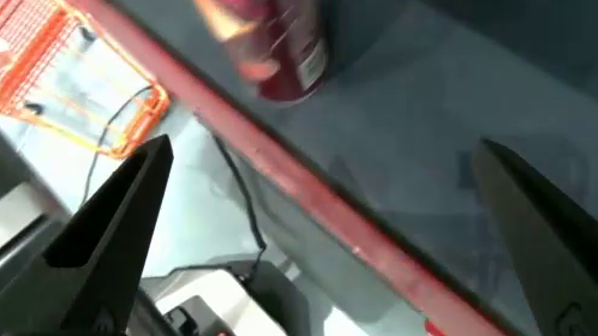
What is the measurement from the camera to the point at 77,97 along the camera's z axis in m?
1.672

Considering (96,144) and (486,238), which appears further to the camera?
(96,144)

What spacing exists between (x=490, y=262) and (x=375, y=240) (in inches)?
2.81

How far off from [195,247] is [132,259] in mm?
1439

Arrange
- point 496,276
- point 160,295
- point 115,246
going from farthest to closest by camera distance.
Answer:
1. point 160,295
2. point 496,276
3. point 115,246

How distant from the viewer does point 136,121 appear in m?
1.607

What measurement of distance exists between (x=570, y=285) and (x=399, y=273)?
18.9 cm

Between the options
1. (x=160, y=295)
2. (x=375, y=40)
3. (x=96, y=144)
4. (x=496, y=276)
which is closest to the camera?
(x=496, y=276)

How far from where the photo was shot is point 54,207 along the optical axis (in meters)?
0.439

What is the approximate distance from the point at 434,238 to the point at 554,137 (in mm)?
103

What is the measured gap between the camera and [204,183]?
59.69 inches

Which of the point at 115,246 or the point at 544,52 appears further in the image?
the point at 544,52

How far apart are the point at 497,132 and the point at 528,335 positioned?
126 mm

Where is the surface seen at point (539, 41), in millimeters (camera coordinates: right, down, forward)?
(169, -89, 273)

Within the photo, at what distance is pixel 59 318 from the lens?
0.066 metres

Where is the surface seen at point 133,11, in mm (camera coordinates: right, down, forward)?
(-148, -141, 348)

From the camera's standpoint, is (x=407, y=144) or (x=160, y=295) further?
(x=160, y=295)

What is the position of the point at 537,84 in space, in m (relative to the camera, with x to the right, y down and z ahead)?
(0.162, -0.057, 0.266)

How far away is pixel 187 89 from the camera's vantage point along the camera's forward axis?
1.061 feet

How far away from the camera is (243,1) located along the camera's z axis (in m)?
0.177

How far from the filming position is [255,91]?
295mm

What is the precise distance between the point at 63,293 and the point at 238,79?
0.838ft

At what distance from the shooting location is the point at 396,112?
0.917 ft
